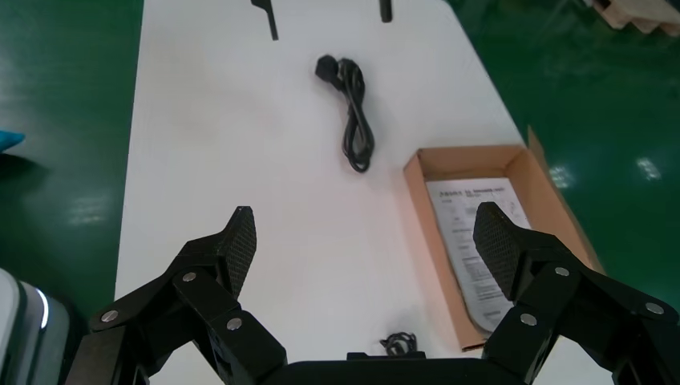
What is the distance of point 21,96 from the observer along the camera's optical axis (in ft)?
1.586

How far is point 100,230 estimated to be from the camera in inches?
16.48

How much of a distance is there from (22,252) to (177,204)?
0.187m

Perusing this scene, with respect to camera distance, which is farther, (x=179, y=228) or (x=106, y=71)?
(x=106, y=71)

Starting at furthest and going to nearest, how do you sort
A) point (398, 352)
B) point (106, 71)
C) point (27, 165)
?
point (106, 71) → point (27, 165) → point (398, 352)

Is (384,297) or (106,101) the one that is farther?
(106,101)

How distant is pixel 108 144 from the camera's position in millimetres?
480

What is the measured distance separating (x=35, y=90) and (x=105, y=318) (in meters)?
0.587

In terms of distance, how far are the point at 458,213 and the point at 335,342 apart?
237 millimetres

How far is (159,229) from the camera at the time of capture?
36.9cm

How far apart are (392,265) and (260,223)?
16.4cm

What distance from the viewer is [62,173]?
44.6 cm

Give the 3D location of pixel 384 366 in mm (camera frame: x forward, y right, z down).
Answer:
(67, 8, 33)

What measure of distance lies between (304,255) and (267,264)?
0.042m

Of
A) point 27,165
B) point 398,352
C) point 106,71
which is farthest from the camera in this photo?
point 106,71

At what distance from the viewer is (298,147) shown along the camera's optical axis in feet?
1.547

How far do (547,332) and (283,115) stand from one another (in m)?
0.459

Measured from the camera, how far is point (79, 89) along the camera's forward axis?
0.512 m

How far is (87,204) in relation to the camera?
0.432 meters

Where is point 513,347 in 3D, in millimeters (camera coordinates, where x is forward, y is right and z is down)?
(72, 35, 31)

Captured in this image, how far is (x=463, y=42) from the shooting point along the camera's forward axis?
2.356 ft

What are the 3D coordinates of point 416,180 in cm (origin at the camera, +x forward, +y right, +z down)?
(45.1, 9.6, -2.0)
